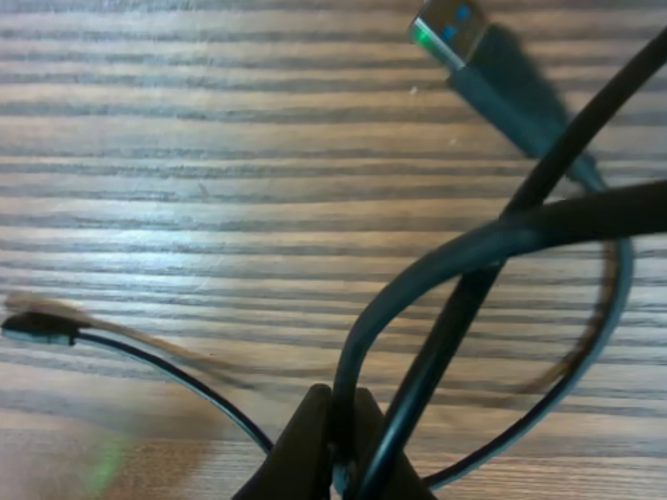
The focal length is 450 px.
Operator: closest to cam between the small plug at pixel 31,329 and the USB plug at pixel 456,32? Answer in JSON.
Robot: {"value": "USB plug"}
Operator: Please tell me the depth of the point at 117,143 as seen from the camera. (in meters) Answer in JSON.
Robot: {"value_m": 0.116}
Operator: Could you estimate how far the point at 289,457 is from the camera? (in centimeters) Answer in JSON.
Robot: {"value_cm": 6.3}
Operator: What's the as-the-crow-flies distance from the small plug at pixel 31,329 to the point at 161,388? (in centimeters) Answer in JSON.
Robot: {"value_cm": 4.7}
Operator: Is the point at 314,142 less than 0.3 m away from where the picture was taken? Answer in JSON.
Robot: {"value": true}
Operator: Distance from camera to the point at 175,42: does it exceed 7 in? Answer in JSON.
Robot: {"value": false}
